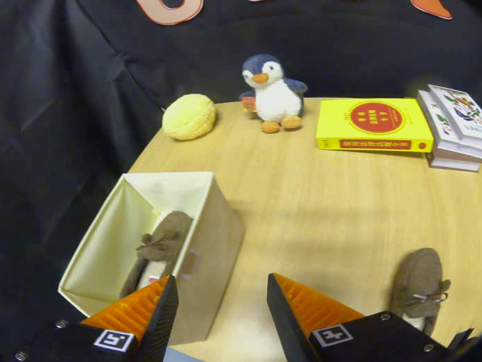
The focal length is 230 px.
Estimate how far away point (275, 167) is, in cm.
50.1
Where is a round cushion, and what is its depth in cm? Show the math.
Position in the image: (189, 116)
Edge pixels: (162, 117), (216, 117)
Apparent span = 216 - 162 = 54 px
True span ≈ 15.9 cm
Depth = focal length * true span / apparent span = 230 * 15.9 / 54 = 67.7 cm
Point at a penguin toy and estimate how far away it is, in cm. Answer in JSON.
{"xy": [272, 93], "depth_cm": 52.1}
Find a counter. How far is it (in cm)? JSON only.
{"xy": [322, 219], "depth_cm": 37.9}
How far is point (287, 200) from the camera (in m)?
0.43
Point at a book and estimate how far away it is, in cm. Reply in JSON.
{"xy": [372, 124], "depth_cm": 40.4}
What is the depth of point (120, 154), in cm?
106.0
